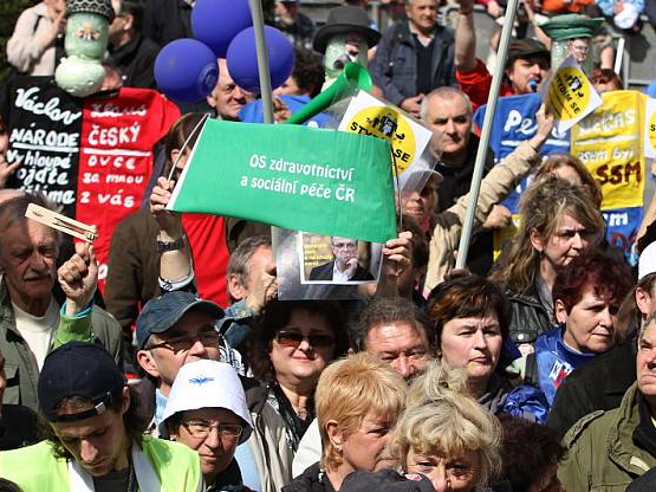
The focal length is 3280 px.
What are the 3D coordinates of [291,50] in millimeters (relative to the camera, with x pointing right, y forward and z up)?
(-201, 18043, 1076)

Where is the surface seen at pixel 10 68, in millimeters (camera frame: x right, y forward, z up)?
(-3145, 32491, 1760)

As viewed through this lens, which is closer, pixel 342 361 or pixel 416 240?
pixel 342 361

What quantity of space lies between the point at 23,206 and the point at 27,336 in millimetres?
536

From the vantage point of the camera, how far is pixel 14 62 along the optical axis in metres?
24.2

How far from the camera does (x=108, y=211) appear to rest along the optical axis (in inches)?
698

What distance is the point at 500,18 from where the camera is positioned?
32.2 metres

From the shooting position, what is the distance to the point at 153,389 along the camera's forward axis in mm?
12435

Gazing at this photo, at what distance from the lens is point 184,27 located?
2586 centimetres

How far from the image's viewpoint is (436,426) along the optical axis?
31.7ft

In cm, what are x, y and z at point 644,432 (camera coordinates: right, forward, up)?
(109, 1126, -64)

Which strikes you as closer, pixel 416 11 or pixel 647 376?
pixel 647 376

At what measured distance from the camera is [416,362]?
12.1 m

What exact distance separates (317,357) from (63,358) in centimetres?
260

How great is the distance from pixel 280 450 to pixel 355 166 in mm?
1202

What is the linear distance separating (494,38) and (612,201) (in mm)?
7770

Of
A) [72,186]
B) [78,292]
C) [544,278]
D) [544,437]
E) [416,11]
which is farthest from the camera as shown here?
[416,11]

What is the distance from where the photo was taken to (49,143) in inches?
697

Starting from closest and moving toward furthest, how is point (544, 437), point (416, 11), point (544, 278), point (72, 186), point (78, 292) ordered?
point (544, 437)
point (78, 292)
point (544, 278)
point (72, 186)
point (416, 11)

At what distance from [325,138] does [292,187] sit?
241 mm

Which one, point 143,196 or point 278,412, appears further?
point 143,196

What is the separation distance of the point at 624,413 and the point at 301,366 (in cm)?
140

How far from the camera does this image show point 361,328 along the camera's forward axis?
12.3 m
